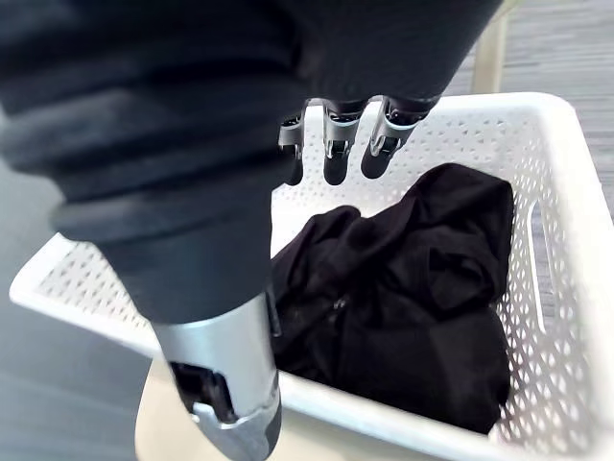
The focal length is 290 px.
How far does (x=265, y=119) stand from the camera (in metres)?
0.05

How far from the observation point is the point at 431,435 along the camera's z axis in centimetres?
13.3

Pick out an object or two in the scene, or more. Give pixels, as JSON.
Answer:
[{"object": "clothes", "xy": [403, 299]}]

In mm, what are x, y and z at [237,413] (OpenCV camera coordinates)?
(-16, 45, 75)

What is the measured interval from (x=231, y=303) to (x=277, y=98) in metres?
0.04

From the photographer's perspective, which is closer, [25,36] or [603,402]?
[25,36]

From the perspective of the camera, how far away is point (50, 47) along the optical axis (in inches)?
1.44

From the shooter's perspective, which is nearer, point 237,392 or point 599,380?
point 237,392

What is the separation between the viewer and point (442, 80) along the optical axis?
7.7cm

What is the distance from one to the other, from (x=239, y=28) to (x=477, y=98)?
0.26 metres

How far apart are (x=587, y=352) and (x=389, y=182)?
211mm

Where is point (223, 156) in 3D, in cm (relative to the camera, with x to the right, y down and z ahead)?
(-1.3, -1.4, 5.0)

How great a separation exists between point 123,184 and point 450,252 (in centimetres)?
24.7

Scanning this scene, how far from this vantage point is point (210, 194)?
5.1 cm

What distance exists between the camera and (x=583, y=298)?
14.0cm

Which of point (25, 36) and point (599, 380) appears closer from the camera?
point (25, 36)

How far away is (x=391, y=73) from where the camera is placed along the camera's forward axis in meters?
0.07

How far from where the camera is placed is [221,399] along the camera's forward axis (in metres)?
0.07
